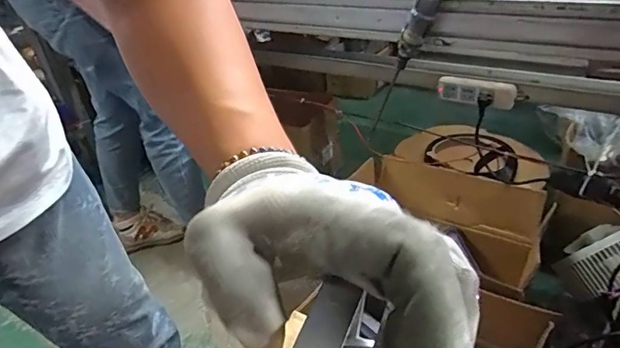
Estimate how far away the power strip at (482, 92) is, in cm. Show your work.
Edge pixels: (437, 86), (516, 98)
Physical size ≈ 18.4 cm
Size in pixels = √((516 − 437)² + (98 − 86)²) = 80 px
Focal length ≈ 440 px
Distance = focal length × physical size / size in pixels = 440 × 18.4 / 80 = 101.2 cm
